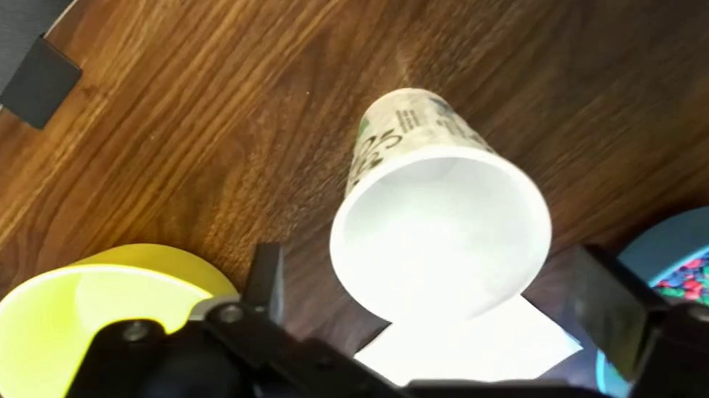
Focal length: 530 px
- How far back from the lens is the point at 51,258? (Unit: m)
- 0.362 meters, roughly.
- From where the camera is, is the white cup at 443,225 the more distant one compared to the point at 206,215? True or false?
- false
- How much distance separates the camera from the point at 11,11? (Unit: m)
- Somewhere near 0.910 meters.
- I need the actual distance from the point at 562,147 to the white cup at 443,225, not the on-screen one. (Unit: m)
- approx 0.111 meters
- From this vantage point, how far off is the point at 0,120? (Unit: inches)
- Close to 12.2 inches.
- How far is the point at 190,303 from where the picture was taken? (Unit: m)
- It's roughly 0.380 meters from the lens.
